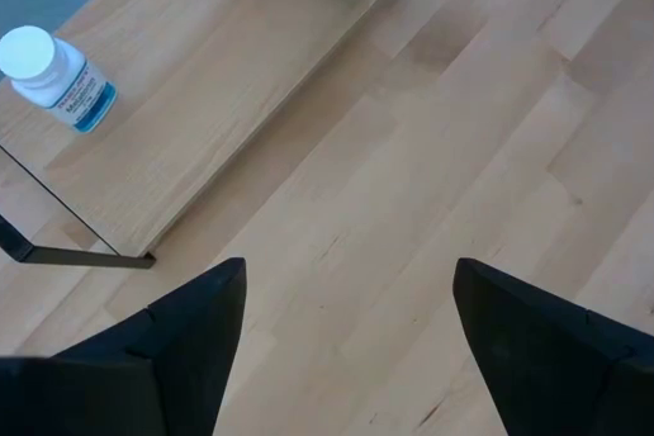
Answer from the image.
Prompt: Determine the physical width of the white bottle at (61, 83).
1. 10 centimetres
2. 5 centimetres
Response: 2

